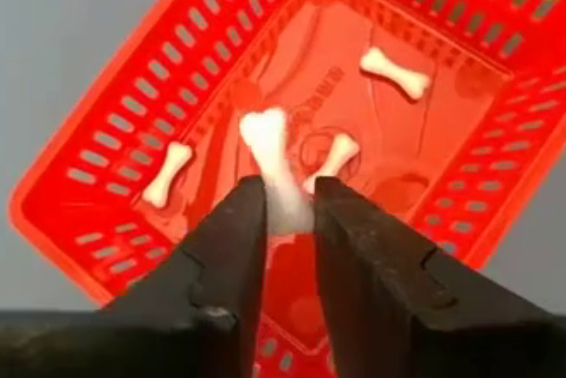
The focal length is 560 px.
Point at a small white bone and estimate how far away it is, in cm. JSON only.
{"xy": [378, 65], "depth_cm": 20.0}
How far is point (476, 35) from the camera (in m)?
0.194
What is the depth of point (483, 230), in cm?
13.9
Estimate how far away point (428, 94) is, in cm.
19.9
